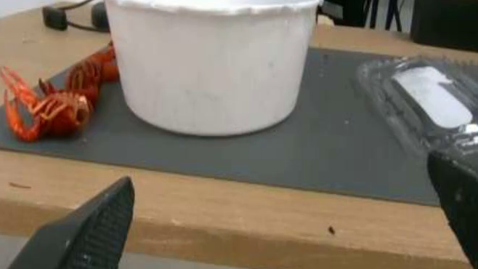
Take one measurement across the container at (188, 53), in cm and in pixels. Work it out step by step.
True size ≈ 17.4 cm
Endpoints: (115, 49), (304, 60)
Size in the image = √((304 − 115)² + (60 − 49)²) = 189 px
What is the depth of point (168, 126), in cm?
32.0
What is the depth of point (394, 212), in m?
0.245
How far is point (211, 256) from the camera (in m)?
0.230
